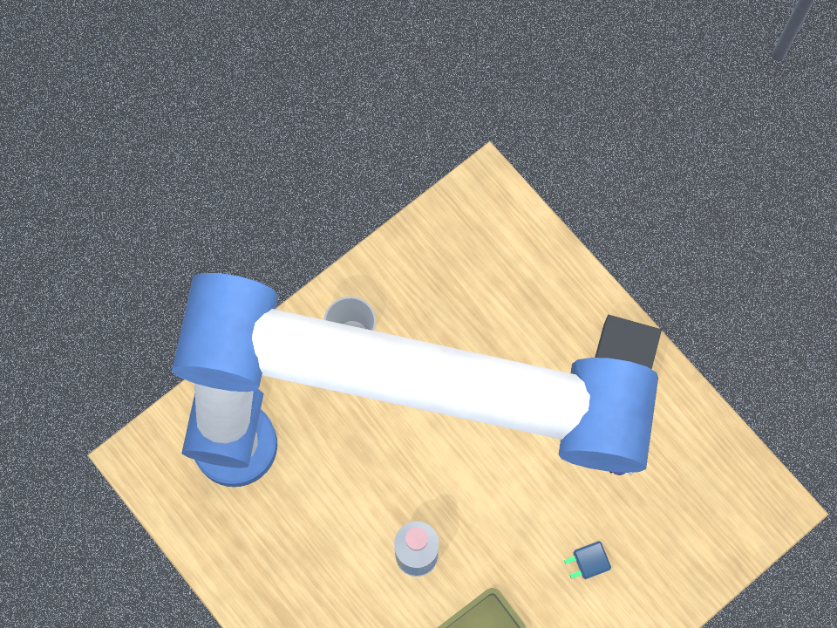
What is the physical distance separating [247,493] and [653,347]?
62.9 centimetres

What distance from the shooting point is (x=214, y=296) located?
5.224 feet

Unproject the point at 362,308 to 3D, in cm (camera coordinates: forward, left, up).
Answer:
(226.0, 8.2, 0.8)

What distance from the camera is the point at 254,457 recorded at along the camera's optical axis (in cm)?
222.4

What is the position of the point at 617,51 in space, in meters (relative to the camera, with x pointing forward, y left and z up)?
(3.297, -0.426, 0.560)

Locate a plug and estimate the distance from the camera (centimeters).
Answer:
(589, 561), 220.1 centimeters

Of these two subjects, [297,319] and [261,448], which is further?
[261,448]

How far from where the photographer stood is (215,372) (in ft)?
5.188

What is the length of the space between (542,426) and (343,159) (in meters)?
1.688

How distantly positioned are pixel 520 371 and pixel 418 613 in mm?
688

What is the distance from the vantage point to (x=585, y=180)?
3.215 meters

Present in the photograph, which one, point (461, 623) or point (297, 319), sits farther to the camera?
point (461, 623)

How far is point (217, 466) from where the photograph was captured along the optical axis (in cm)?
222.1

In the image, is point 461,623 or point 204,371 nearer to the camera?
point 204,371

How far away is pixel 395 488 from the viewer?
2247mm

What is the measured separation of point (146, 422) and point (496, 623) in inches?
23.20

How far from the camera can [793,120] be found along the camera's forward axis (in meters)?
3.253

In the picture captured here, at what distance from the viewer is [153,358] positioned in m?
3.108
